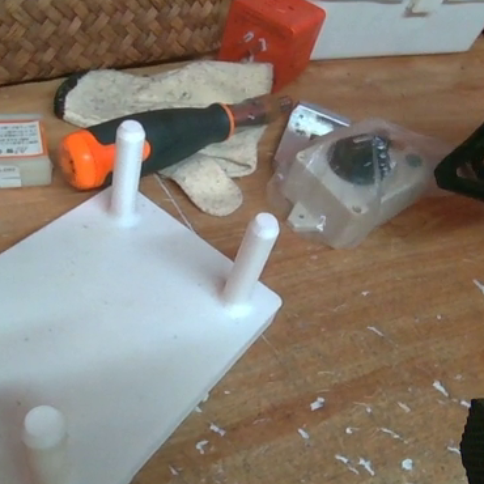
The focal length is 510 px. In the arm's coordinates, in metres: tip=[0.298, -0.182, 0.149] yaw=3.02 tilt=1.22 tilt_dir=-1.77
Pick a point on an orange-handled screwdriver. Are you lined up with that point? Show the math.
Orange-handled screwdriver: pixel (177, 134)
Going straight down, the gripper lands: below the image
Offset right in the image ~ -0.007 m
Offset up in the image ~ 0.222 m
Image right, in the arm's axes = (cos(yaw), sin(yaw)) = (cos(3.02), sin(3.02)) = (-0.993, 0.121)
Image up, in the arm's axes = (-sin(yaw), cos(yaw)) = (-0.121, -0.993)
Move = offset right * image right + offset up * image up = -0.007 * (-0.993, 0.121) + 0.222 * (-0.121, -0.993) = (-0.020, -0.221) m
Target = tip + move = (0.298, -0.182) + (-0.020, -0.221) = (0.278, -0.403) m
Distance to move = sqrt((-0.020)**2 + (-0.221)**2) = 0.222 m
Lined up (within 0.02 m)? 0.222 >= 0.02, so no
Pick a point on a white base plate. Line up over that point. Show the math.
White base plate: pixel (98, 321)
Going straight down, the gripper lands: below the image
Offset right in the image ~ -0.033 m
Offset up in the image ~ 0.098 m
Image right, in the arm's axes = (cos(yaw), sin(yaw)) = (cos(3.02), sin(3.02)) = (-0.993, 0.121)
Image up, in the arm's axes = (-sin(yaw), cos(yaw)) = (-0.121, -0.993)
Move = offset right * image right + offset up * image up = -0.033 * (-0.993, 0.121) + 0.098 * (-0.121, -0.993) = (0.021, -0.101) m
Target = tip + move = (0.298, -0.182) + (0.021, -0.101) = (0.319, -0.283) m
Distance to move = sqrt(0.021**2 + (-0.101)**2) = 0.103 m
Lined up before moving (within 0.02 m)? 0.103 >= 0.02, so no
